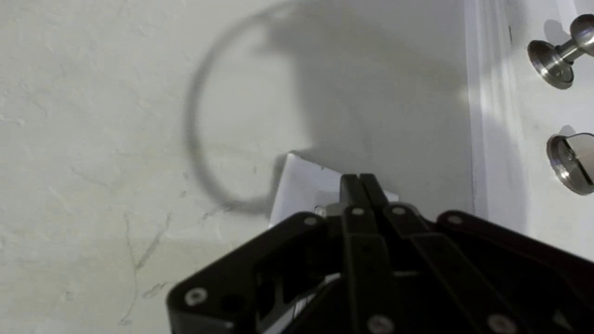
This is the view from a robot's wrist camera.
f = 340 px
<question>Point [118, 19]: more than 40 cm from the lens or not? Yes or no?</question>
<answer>No</answer>
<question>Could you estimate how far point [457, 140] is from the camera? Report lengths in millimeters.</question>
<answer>Roughly 284 mm from the viewpoint.</answer>
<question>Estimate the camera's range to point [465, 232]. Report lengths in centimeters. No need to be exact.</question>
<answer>Around 12 cm.</answer>
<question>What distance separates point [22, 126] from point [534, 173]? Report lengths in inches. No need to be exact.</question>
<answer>The distance is about 15 in.</answer>
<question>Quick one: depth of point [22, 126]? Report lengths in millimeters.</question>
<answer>Maybe 164 mm.</answer>
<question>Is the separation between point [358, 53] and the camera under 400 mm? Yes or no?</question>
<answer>Yes</answer>
